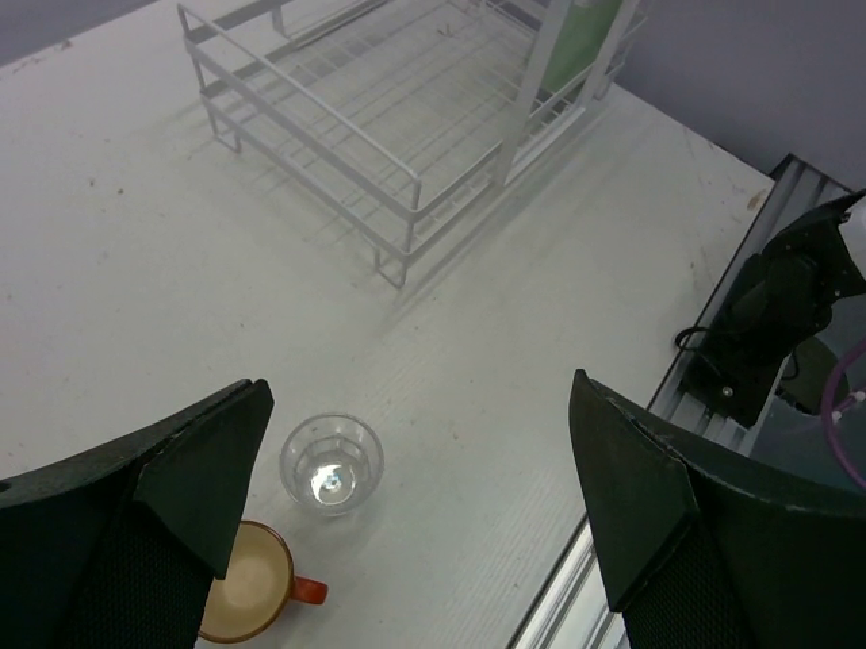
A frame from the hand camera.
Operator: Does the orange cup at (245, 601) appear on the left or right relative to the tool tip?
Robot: left
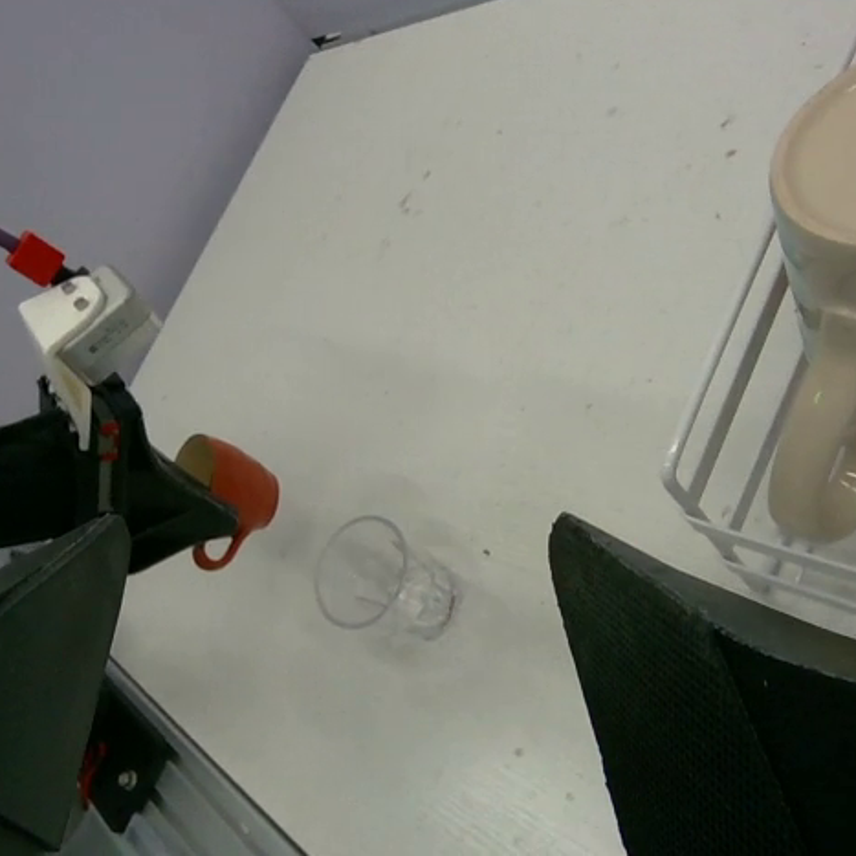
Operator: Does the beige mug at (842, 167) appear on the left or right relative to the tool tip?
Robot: right
